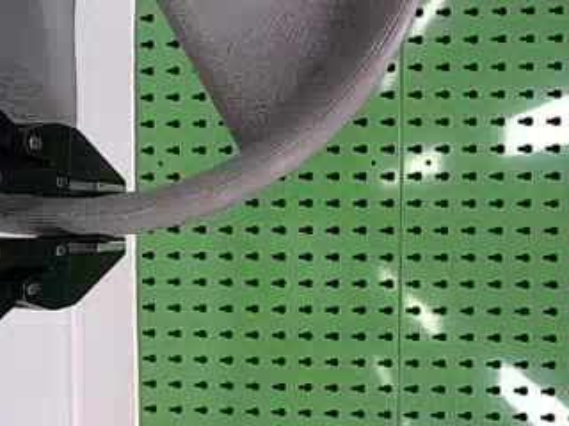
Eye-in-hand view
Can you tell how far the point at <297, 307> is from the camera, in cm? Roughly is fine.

72 cm

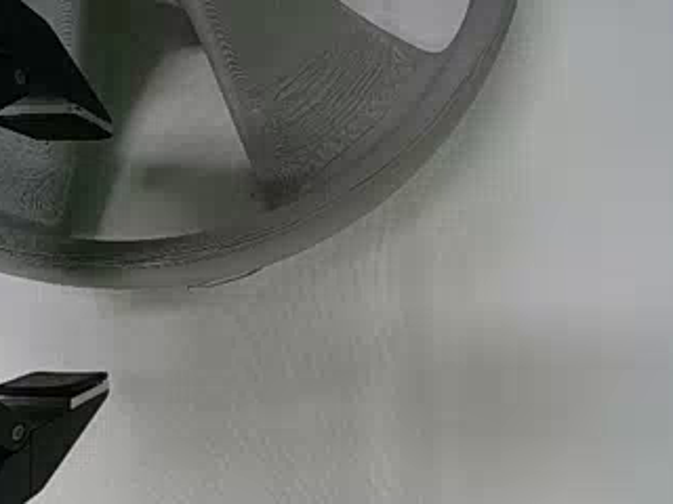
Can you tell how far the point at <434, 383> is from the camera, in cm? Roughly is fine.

20 cm

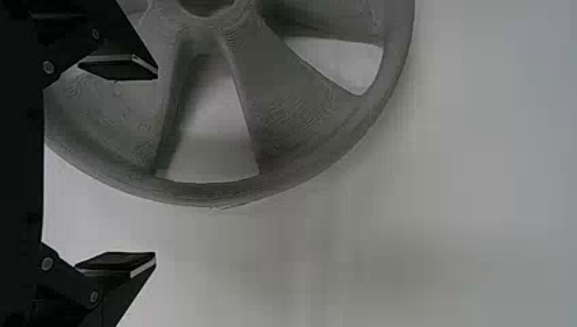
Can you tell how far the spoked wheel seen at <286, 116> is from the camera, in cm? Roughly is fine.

22 cm

